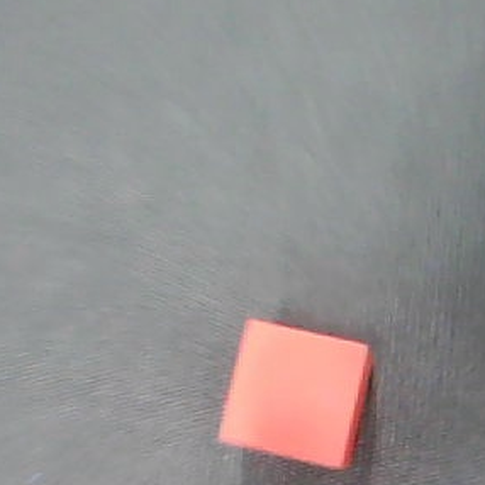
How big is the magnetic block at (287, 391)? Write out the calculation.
Real span ~ 3.5 cm
Edges: (232, 380), (361, 408)
Span in the image = sqrt((361 - 232)**2 + (408 - 380)**2) = 132 px
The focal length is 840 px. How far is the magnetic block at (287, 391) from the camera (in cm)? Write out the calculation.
Depth = focal length * real span / span in the image = 840 * 3.5 / 132 = 22.3 cm
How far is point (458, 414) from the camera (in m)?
0.249
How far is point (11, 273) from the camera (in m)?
0.274
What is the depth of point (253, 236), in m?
0.265
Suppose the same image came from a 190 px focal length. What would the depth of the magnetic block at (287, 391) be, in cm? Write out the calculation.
Depth = focal length * real span / span in the image = 190 * 3.5 / 132 = 5.0 cm
